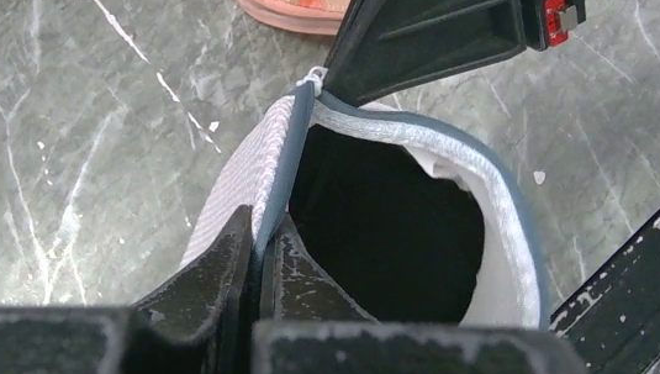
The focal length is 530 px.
Depth comparison between the spot at pixel 231,67 and the spot at pixel 180,274: which is farther?
spot at pixel 231,67
What's the camera's distance to the spot at pixel 91,101? (in centimeters) Digits only.
38.8
What is the distance between the camera and the spot at pixel 539,69? (in centimeters) Digits only.
42.9
What's the depth to the spot at pixel 528,193? (in centimeters) Digits only.
40.0
How far does the camera sit from the spot at pixel 24,133? (in centimeters) Digits only.
37.7
What's the camera's distance to the spot at pixel 650,180? (in centimeters) Digits only.
41.2
